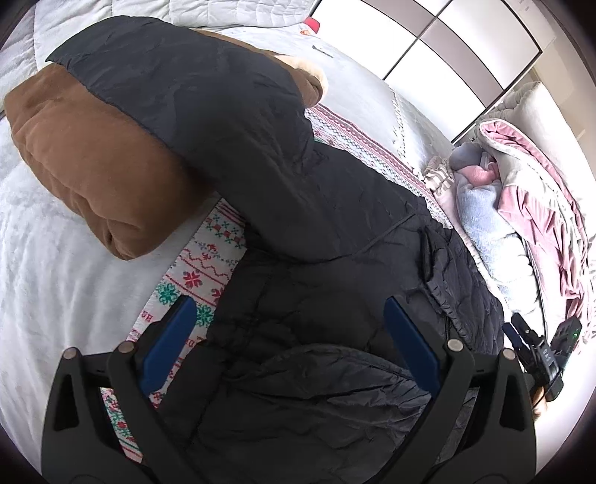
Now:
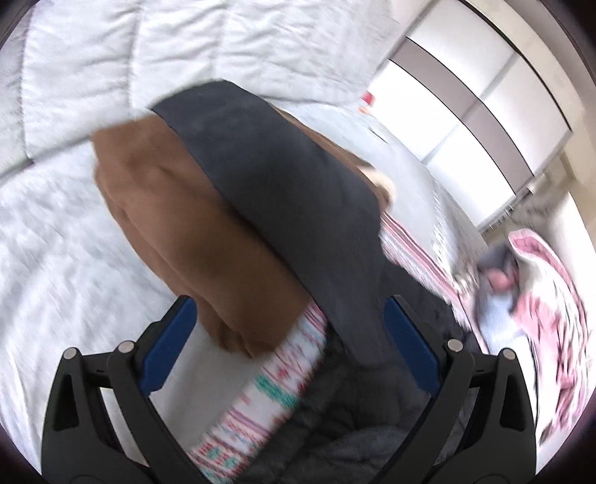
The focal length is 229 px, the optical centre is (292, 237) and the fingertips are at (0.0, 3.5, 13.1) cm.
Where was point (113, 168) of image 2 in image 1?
[18, 117]
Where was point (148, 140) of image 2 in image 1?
[44, 82]
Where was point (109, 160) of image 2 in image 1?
[14, 111]
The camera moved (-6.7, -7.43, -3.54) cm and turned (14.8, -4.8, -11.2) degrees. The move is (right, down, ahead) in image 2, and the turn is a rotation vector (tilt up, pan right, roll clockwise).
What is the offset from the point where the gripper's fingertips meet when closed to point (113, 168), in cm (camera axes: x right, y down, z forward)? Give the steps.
In image 1: (18, 117)
Lens distortion: too large to triangulate
Depth by eye ≈ 14.0 cm
Right of the camera ≈ -14.8 cm
Down from the camera ≈ -5.7 cm
From the fingertips = (right, down, depth) - fingertips = (-14.8, -5.7, 14.0) - (0.0, 3.5, 13.1) = (-14.8, -9.2, 0.9) cm
Would closing now pinch that exact spot? no
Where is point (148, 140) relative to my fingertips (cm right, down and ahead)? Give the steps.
In image 1: (44, 82)
Lens distortion: too large to triangulate
Depth by eye ≈ 15.7 cm
Right of the camera ≈ -12.5 cm
Down from the camera ≈ -8.4 cm
From the fingertips = (right, down, depth) - fingertips = (-12.5, -8.4, 15.7) - (0.0, 3.5, 13.1) = (-12.5, -11.9, 2.6) cm
Would closing now pinch that exact spot? no
